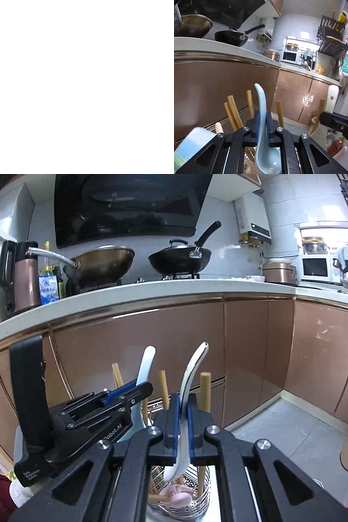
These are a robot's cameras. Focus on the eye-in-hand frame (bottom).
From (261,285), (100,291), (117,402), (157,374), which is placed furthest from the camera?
(261,285)

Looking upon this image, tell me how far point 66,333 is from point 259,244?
1.640 meters

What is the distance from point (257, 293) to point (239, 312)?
0.141 m

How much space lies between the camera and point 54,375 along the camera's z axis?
14.89 inches

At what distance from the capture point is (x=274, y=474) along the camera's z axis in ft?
0.137

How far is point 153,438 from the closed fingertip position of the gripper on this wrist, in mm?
57

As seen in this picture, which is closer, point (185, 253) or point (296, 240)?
point (185, 253)

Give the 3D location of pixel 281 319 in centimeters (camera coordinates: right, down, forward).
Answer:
(57.1, -15.6, 73.5)

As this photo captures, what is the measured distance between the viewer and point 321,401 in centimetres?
67.6

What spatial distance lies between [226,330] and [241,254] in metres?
1.036

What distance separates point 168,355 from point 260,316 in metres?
0.452

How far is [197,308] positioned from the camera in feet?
1.681

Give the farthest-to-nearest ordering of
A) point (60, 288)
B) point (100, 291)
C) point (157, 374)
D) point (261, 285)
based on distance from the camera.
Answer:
point (60, 288) > point (261, 285) > point (157, 374) > point (100, 291)

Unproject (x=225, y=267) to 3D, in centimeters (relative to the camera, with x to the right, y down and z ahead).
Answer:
(40.8, -65.4, 116.1)

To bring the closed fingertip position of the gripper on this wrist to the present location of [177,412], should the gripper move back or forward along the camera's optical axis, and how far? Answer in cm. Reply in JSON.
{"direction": "back", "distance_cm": 2.9}

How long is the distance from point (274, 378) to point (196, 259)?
2.626 ft

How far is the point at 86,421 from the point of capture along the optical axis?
116 millimetres

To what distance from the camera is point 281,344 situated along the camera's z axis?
0.793m

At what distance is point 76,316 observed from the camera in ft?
1.210

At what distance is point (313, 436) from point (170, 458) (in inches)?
42.62

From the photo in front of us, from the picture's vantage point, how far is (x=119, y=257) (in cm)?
53.2

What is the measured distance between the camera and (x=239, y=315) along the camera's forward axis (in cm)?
59.6

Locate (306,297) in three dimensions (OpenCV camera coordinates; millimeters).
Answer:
(747, -301, 678)

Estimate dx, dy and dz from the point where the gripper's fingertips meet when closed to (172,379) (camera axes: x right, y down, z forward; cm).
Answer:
(-1.2, 6.4, 41.8)

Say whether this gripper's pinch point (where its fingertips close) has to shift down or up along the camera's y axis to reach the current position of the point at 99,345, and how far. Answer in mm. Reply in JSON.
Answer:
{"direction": "up", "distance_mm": 48}

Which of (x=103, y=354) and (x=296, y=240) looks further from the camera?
(x=296, y=240)

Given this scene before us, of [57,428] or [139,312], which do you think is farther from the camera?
[139,312]
